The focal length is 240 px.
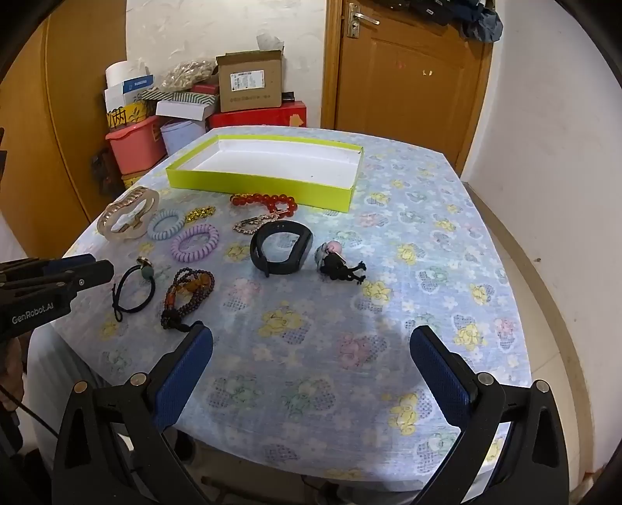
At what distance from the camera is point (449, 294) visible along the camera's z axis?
201mm

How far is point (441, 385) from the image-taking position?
72mm

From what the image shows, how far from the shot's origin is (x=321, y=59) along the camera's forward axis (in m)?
0.78

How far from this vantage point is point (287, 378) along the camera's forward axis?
0.15 meters

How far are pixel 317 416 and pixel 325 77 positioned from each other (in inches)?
45.76

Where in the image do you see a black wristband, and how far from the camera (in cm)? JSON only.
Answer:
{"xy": [280, 247], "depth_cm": 23.6}

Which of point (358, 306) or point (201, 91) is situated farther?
point (201, 91)

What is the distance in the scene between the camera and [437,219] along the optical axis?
28.1 centimetres

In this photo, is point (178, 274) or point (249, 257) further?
point (249, 257)

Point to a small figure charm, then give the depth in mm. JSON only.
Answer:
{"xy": [338, 262], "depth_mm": 204}

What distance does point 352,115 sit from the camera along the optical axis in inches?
38.06

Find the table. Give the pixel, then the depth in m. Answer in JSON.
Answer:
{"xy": [407, 249], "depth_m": 0.238}

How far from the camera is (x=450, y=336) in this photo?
17.0 cm

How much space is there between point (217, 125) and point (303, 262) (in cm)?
87.9

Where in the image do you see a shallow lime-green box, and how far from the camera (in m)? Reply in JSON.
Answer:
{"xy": [257, 183], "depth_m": 0.282}

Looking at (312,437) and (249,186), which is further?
(249,186)

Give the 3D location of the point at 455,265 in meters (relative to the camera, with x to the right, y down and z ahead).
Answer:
(0.159, 0.005, 0.227)

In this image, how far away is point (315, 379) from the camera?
15.0 centimetres

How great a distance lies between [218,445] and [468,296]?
24.7cm

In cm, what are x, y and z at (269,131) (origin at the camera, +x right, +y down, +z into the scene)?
(-9.3, -30.0, 49.4)

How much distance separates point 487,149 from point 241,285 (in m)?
1.56
